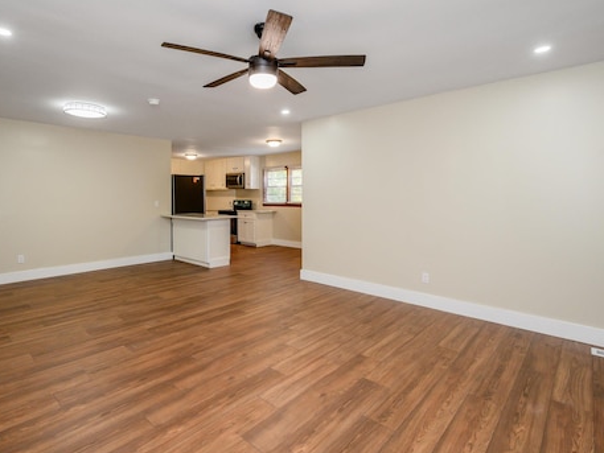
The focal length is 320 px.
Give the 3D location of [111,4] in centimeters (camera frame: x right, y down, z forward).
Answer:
(-122, -142, 184)

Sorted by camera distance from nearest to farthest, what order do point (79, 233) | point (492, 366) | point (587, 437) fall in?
point (587, 437) → point (492, 366) → point (79, 233)

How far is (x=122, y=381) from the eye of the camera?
2.28 meters

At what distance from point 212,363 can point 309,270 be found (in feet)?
9.18

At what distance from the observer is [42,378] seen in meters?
2.25

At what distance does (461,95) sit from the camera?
3.81m

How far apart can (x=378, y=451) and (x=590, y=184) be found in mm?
3088

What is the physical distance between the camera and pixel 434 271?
13.6 ft

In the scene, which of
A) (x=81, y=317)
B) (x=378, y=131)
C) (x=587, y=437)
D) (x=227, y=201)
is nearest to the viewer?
(x=587, y=437)

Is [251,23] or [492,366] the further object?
[492,366]

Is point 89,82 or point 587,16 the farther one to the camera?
point 89,82

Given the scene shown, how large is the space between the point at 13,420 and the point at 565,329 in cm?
451

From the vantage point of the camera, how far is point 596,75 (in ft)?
10.4

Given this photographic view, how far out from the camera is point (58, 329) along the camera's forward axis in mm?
3063

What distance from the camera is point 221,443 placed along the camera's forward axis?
1.79 m

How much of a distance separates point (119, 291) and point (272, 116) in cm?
334

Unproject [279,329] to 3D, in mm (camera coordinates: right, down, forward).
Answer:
(-254, 1019, 3311)

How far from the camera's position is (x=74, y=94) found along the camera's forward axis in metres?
3.40

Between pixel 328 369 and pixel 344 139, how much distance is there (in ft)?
10.5

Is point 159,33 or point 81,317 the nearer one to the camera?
point 159,33

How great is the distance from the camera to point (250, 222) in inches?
336

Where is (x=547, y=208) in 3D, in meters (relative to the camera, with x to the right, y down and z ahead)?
(2.37, -0.20, 3.47)

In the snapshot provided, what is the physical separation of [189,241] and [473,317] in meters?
4.80
